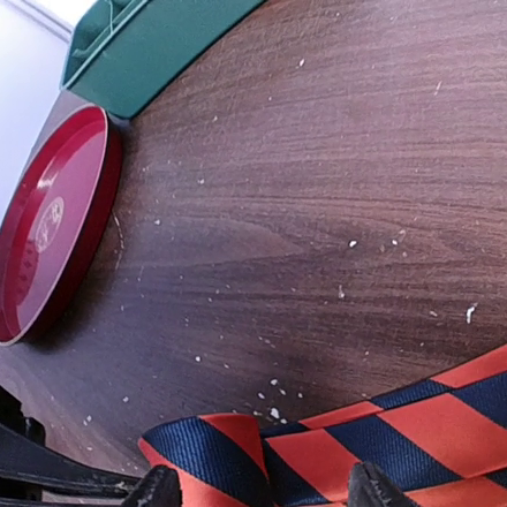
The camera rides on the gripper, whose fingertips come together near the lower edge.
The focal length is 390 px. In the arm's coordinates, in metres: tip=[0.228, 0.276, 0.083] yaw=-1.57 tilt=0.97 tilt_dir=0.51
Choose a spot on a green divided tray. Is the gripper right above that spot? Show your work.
Green divided tray: pixel (131, 45)
Where the gripper would land: (368, 456)
Gap right in the picture ≈ -0.143 m
Gap up in the picture ≈ 0.321 m
Picture right, in the arm's axes = (cos(yaw), sin(yaw)) = (cos(-1.57), sin(-1.57)) = (0.001, -1.000)
Picture up, in the arm's axes = (-sin(yaw), cos(yaw)) = (1.000, 0.001)
Move = gap right × picture right + gap up × picture up = -0.143 × (0.001, -1.000) + 0.321 × (1.000, 0.001) = (0.321, 0.143) m
New position = tip + move = (0.228, 0.276) + (0.321, 0.143) = (0.549, 0.419) m
Length of the move = √(0.321² + 0.143²) = 0.351 m
Lined up (within 0.02 m)? 0.351 ≥ 0.02, so no
